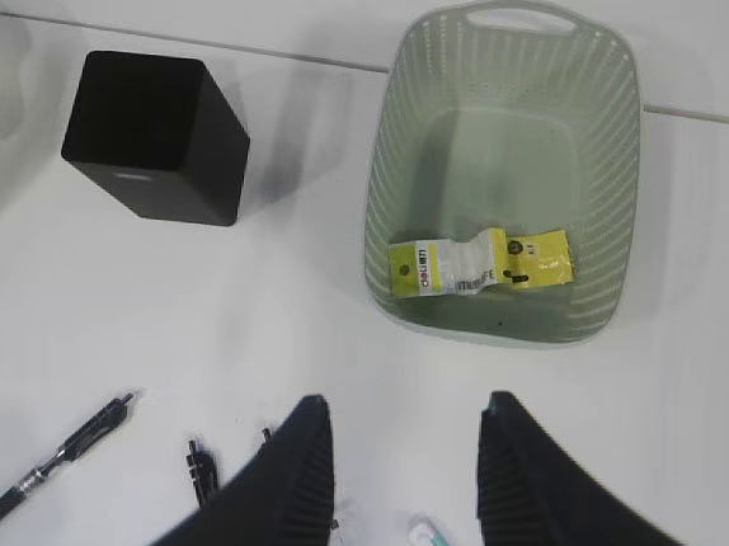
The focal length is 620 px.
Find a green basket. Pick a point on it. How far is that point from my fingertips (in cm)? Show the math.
Where the fingertips would meet: pixel (402, 411), depth ≈ 12.1 cm
Green basket: pixel (509, 130), depth ≈ 47.0 cm
Forward = object depth − fingertip depth = 47.0 − 12.1 = 34.9 cm
Right of the fingertips ≈ 7.8 cm
Down from the fingertips ≈ -13.9 cm
Straight-line distance = √(forward² + right² + down²) = √(34.9² + 7.8² + (-13.9)²) = 38.4 cm
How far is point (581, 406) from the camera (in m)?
0.421
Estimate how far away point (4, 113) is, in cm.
49.6
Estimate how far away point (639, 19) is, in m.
0.486
